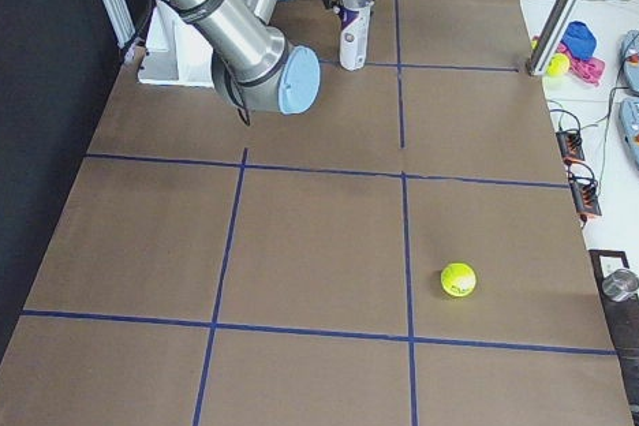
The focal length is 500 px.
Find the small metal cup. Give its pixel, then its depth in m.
(619, 284), 1.079 m
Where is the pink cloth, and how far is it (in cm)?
(591, 70), 157.3 cm
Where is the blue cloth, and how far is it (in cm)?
(578, 37), 167.1 cm
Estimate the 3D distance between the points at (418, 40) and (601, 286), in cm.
84.5
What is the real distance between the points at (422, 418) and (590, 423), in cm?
30.3
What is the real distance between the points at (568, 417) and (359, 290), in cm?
44.3
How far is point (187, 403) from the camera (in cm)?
93.8
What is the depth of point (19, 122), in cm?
112.6
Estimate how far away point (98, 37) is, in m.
1.475
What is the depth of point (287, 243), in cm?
112.5
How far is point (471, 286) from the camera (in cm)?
103.2
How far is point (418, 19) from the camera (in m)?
1.583
